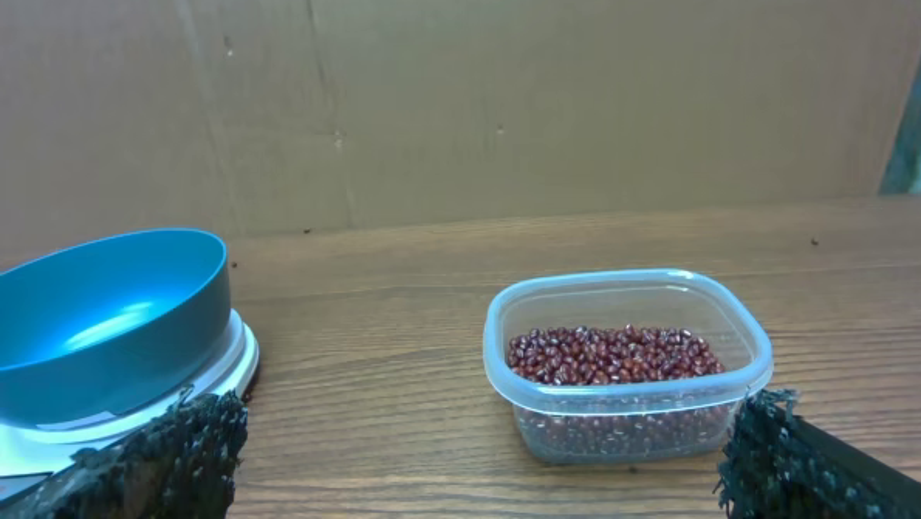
To line the gripper up with the white scale at (36,450), it should move 0.280 m to the left and 0.175 m down.
Measured from the fingertips, the blue bowl at (115,307) is 0.422 m away.
The white scale at (36,450) lies ahead of the gripper tips, along the gripper axis, by 0.151 m.
